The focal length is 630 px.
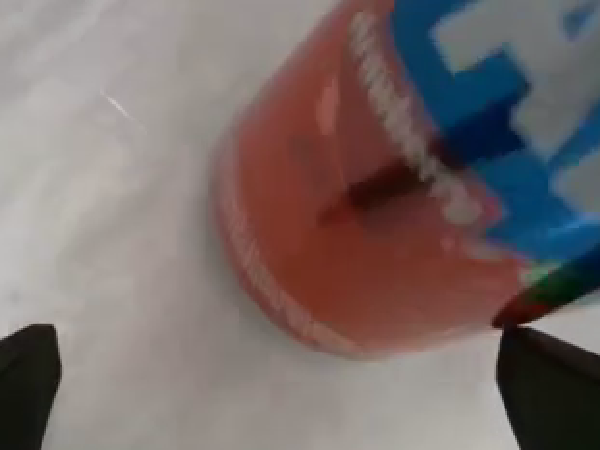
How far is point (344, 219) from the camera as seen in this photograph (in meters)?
0.105

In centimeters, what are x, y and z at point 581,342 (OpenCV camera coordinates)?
(7.8, 3.3, 18.5)

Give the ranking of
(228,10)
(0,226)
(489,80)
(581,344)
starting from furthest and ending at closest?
(581,344) → (228,10) → (0,226) → (489,80)

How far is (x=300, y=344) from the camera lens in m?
0.138

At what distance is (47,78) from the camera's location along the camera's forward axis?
128 millimetres

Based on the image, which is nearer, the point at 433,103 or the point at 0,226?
the point at 433,103

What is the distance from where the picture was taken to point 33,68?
127 millimetres

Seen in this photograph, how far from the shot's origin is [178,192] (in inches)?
5.32

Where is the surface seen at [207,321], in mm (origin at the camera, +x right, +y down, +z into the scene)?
(-19, 20, 128)

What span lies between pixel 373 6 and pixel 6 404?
0.258 feet

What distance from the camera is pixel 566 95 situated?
3.09 inches

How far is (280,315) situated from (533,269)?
0.173ft

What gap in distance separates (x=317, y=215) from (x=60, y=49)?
0.070 metres

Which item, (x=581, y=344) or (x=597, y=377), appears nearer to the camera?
(x=597, y=377)

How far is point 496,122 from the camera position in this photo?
0.274 feet

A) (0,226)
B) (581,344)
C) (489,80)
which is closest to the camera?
(489,80)

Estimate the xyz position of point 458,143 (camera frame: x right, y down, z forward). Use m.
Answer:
(0.021, -0.011, 0.087)

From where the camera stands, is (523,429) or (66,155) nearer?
(523,429)

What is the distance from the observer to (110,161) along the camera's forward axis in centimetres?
12.9

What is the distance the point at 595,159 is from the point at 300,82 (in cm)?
5.0

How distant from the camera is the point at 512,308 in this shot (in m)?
0.104

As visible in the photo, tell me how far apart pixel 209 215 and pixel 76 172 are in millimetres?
30
